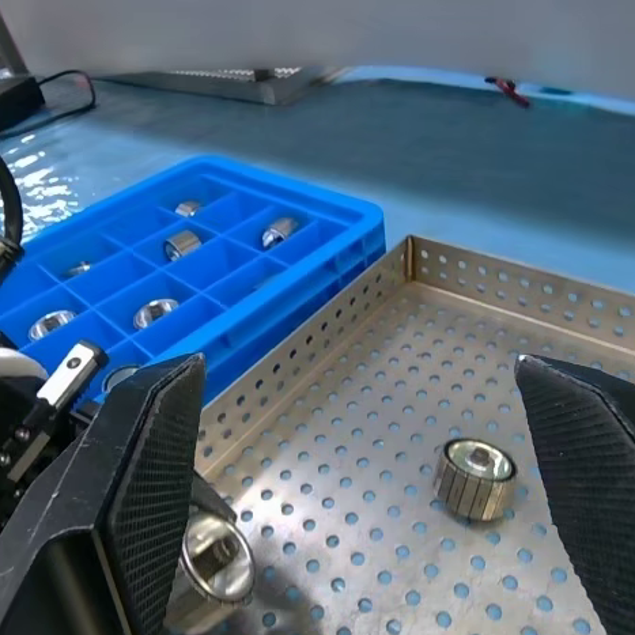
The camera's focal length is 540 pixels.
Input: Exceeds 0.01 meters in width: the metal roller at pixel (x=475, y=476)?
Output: yep
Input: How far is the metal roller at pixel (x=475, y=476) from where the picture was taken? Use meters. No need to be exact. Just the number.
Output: 0.24
